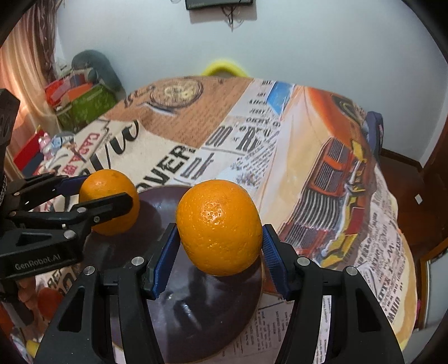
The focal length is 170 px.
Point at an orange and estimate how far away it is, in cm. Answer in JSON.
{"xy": [218, 221], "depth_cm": 9.2}
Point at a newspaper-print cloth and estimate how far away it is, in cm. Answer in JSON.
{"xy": [291, 143], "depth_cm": 24.1}
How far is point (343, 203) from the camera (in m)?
0.180
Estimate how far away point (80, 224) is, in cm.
8.1
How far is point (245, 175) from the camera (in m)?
0.226
